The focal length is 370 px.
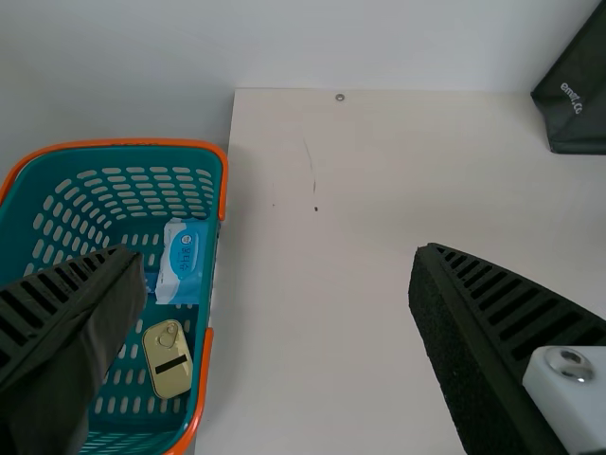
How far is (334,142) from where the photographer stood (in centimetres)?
55.3

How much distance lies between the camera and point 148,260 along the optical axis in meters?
0.615

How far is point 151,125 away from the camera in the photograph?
66.7cm

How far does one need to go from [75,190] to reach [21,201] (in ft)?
0.281

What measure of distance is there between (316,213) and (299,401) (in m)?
0.230

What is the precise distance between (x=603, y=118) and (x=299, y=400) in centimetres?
54.9

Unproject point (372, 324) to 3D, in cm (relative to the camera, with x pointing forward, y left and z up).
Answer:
(43.4, -8.2, -12.1)

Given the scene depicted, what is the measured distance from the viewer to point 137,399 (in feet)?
1.697

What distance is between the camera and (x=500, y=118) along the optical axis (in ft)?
1.873

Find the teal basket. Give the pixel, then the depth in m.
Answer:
[205, 294], 0.385 m

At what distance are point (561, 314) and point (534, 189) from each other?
518 mm

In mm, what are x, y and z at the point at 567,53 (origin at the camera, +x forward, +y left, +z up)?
(524, -379, 240)

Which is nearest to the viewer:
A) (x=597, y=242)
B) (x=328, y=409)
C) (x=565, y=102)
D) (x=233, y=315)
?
(x=328, y=409)

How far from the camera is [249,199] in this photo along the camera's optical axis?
510 millimetres

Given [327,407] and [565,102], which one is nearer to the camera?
[327,407]

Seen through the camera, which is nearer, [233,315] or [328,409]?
[328,409]

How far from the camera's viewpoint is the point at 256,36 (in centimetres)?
51.9

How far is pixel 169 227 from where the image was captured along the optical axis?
591mm
